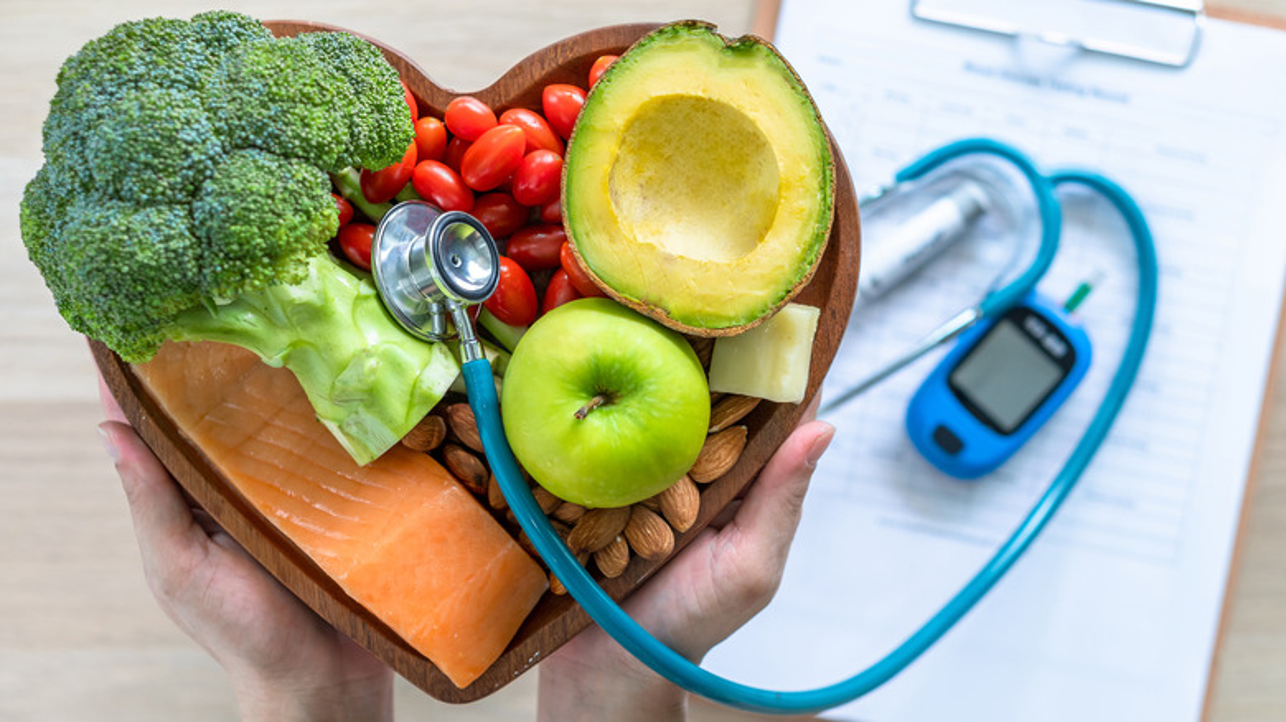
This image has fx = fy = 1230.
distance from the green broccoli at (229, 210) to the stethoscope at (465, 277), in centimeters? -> 8.4
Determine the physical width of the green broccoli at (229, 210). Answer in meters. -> 0.132
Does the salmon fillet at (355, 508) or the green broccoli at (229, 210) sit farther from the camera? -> salmon fillet
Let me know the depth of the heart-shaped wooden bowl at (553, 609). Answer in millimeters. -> 461
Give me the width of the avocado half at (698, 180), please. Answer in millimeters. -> 92
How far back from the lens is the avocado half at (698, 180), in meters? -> 0.450
